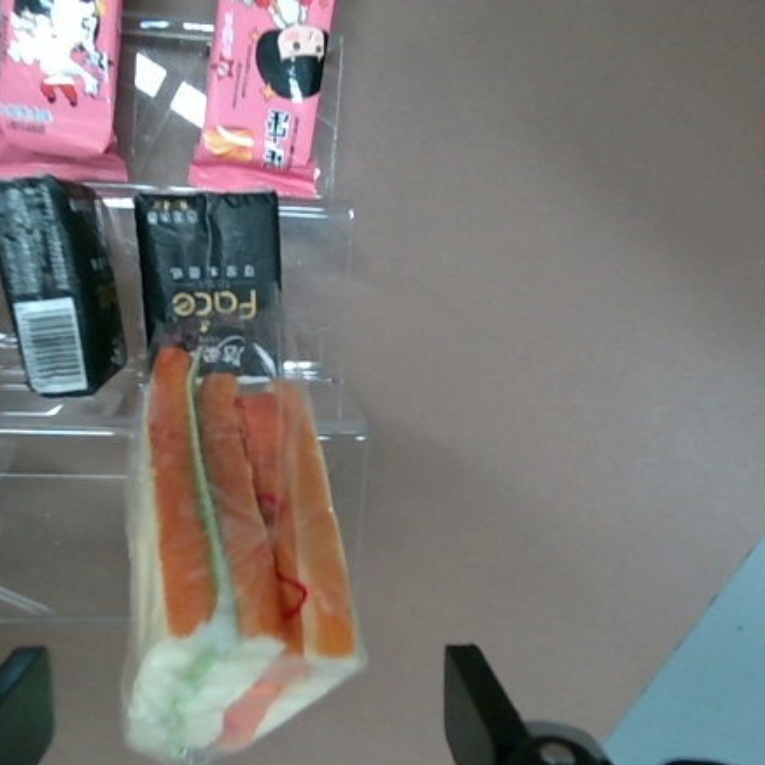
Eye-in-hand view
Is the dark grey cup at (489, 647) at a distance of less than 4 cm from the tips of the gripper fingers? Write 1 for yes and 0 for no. dark grey cup not visible
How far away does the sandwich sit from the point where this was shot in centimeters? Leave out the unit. 15.2
